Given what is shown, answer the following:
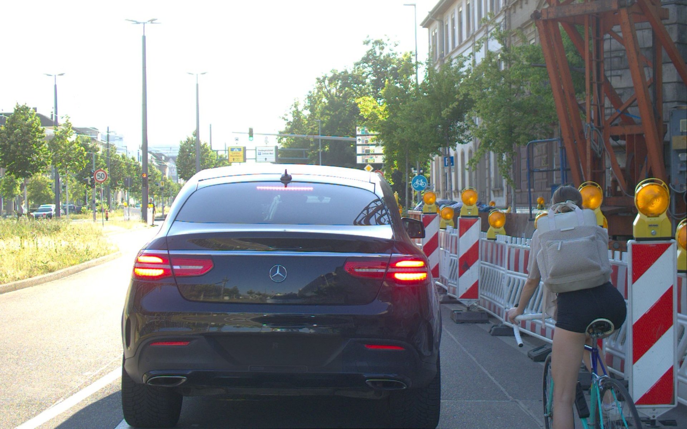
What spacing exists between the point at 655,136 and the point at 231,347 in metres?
9.30

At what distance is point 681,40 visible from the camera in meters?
15.3

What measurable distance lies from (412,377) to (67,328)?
777 centimetres

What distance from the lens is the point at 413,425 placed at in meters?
7.09

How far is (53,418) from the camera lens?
27.4 feet

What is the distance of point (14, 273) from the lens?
21.1m

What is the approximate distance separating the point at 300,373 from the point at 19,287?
42.2ft

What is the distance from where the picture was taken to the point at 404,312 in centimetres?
702

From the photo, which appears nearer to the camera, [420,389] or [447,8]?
[420,389]

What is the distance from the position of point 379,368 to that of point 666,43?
11.6m

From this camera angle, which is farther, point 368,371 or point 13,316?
point 13,316

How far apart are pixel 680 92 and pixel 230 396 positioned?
11060 mm

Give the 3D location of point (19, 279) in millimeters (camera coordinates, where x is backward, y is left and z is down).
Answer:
(-19909, 5218, 1121)

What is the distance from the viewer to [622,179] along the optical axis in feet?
55.2

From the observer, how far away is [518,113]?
30.7 m

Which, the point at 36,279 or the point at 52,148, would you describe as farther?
the point at 52,148

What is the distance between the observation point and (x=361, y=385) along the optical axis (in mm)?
6978

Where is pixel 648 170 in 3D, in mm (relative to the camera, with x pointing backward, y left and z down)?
(-15786, -3955, -510)

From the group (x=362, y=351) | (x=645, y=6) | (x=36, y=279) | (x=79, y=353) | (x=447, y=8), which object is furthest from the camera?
(x=447, y=8)

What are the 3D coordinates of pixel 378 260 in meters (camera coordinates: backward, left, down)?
(-7.08, -0.21, 0.29)

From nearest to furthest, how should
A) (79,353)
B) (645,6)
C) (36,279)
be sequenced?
(79,353)
(645,6)
(36,279)

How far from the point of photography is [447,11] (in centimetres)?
6910

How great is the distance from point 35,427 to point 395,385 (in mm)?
2519
